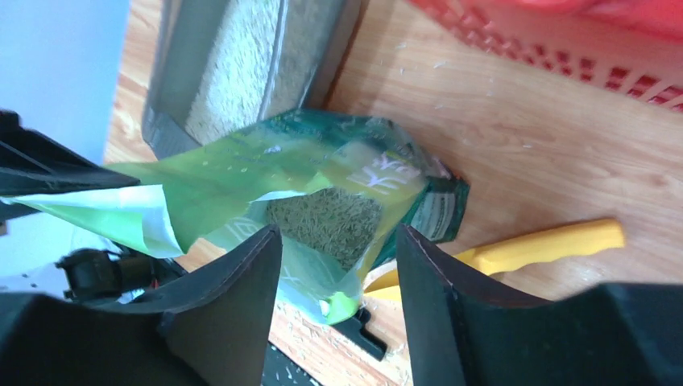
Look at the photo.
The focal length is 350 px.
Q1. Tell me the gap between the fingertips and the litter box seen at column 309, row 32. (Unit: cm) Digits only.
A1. 26.2

